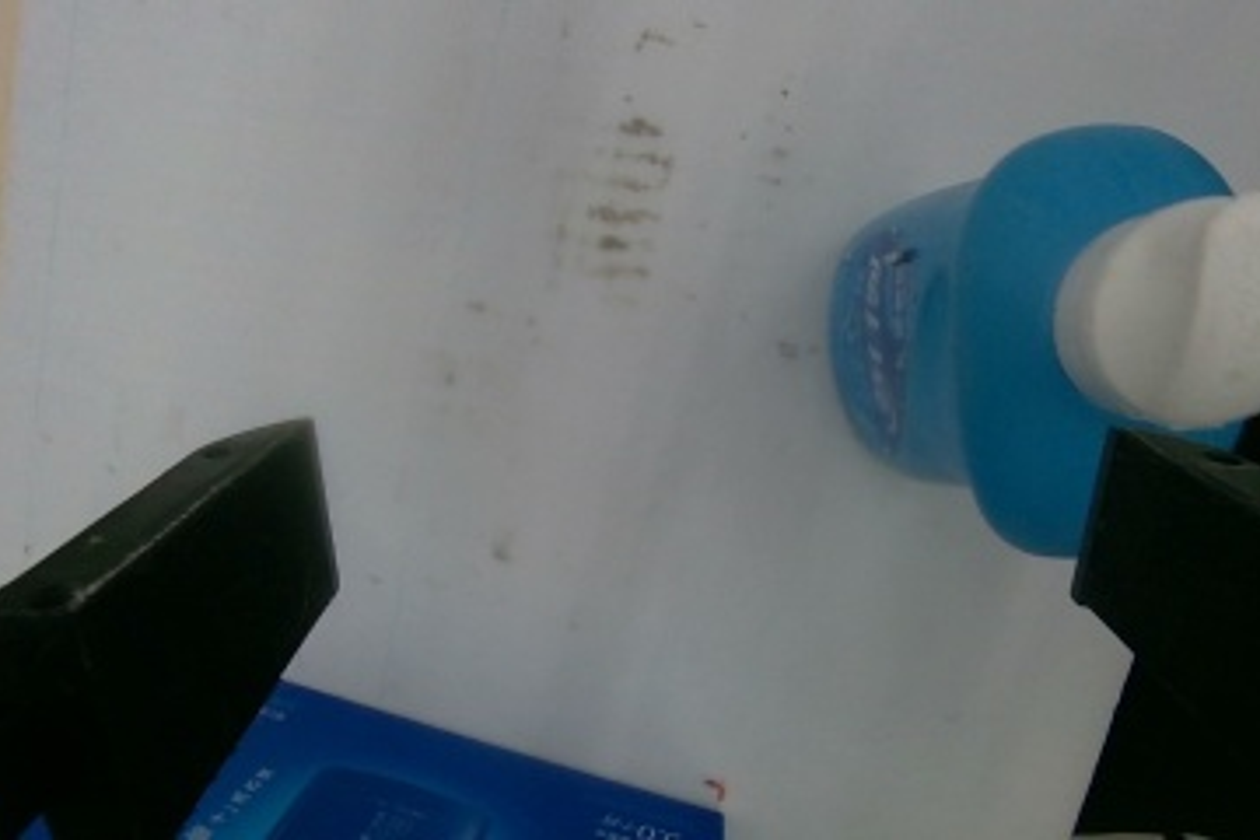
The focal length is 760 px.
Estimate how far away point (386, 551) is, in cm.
32.3
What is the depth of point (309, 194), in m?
0.31
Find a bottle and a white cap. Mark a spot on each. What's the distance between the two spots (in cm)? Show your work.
Bottle: at (1083, 295), depth ≈ 11.5 cm
White cap: at (1195, 288), depth ≈ 10.0 cm
Offset in the image plane ≈ 0.6 cm
Depth offset = 11.5 - 10.0 = 1.5 cm
Distance = √(offset in the image plane² + depth offset²) = √(0.6² + 1.5²) = 1.6 cm
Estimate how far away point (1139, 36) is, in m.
0.27
